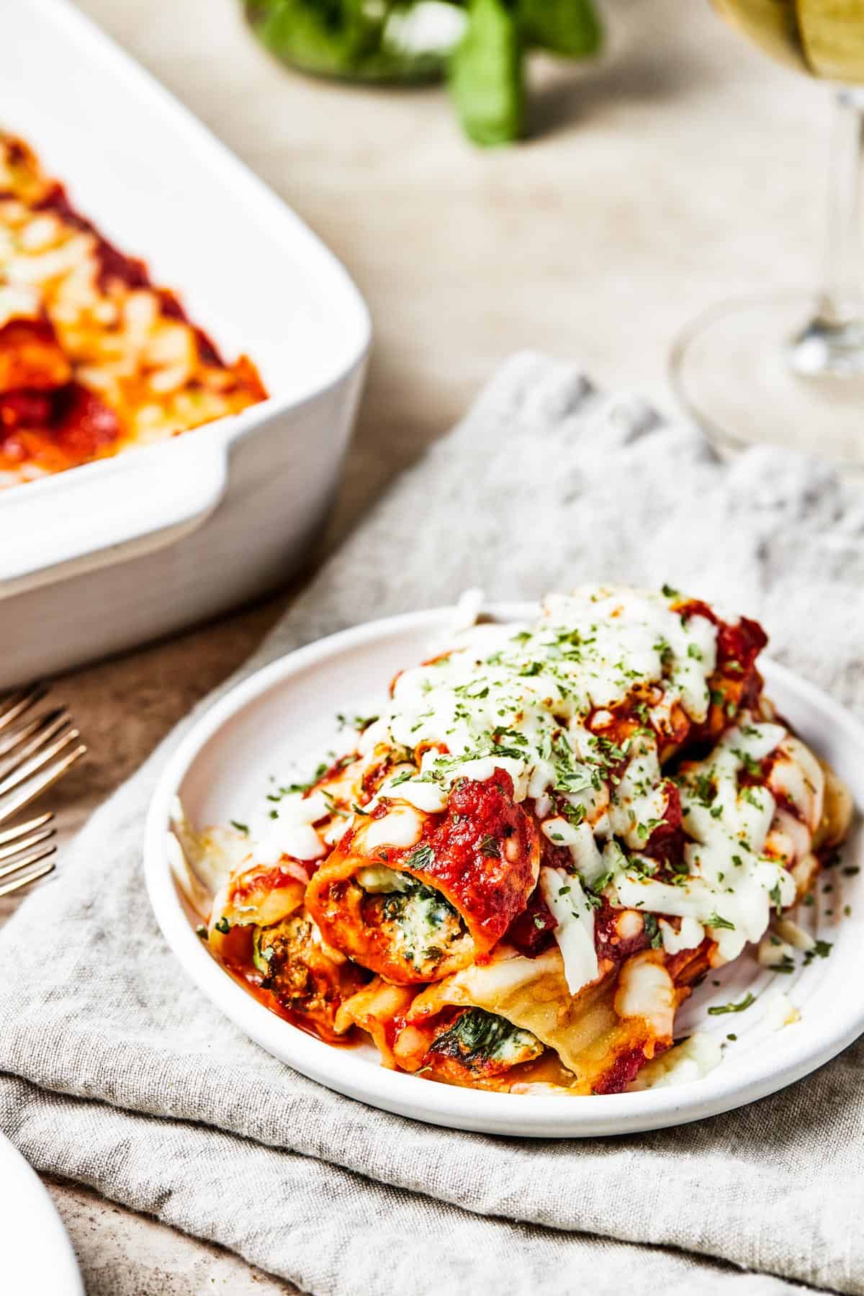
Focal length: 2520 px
**Question:** quick q: the spot at pixel 633,491 farther from cam than the baked pasta in dish seen at 534,850? Answer in JSON.
**Answer:** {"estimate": true}

**Question:** Give me the depth of the spot at pixel 268,320. I need it in m. Answer in JSON.
**Answer:** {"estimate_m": 0.881}

**Question:** From where the camera is, is the spot at pixel 47,531 the more distant one compared to the spot at pixel 502,1109? Answer in JSON.
**Answer:** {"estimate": true}

**Question:** Estimate the true distance between the spot at pixel 633,491 and the baked pasta in dish seen at 534,850. I need it in m. Answer in JSON.
**Answer:** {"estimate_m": 0.271}

